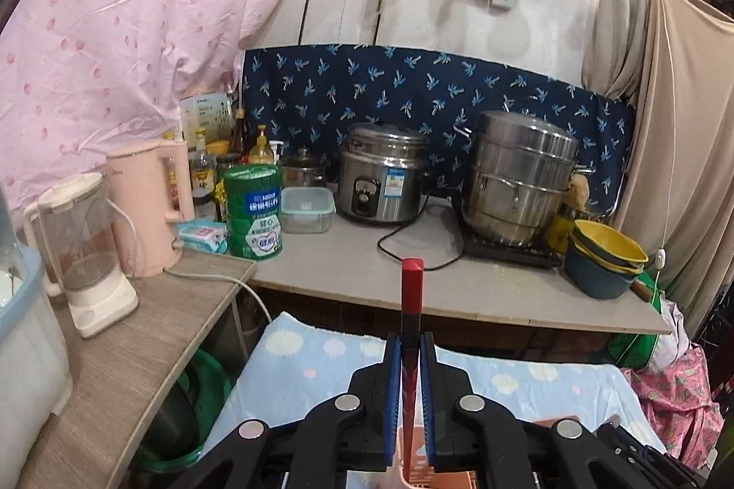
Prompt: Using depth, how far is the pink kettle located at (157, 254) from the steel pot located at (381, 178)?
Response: 0.552 m

